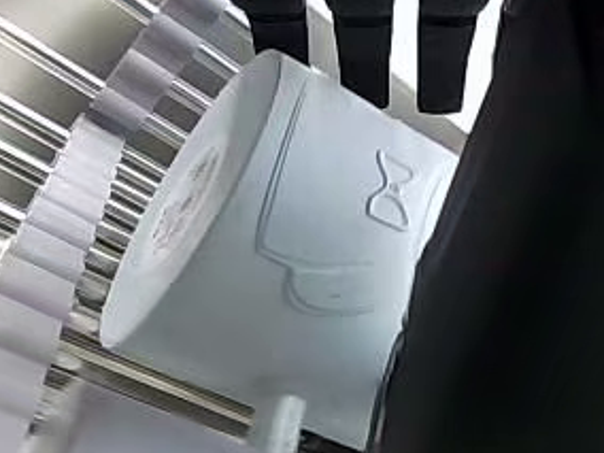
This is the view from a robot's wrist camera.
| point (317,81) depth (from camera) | 12 centimetres. |
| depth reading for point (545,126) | 5 centimetres. |
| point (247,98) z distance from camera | 13 centimetres. |
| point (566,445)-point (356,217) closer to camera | Point (566,445). |
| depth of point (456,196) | 6 centimetres. |
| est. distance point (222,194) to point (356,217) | 2 centimetres. |
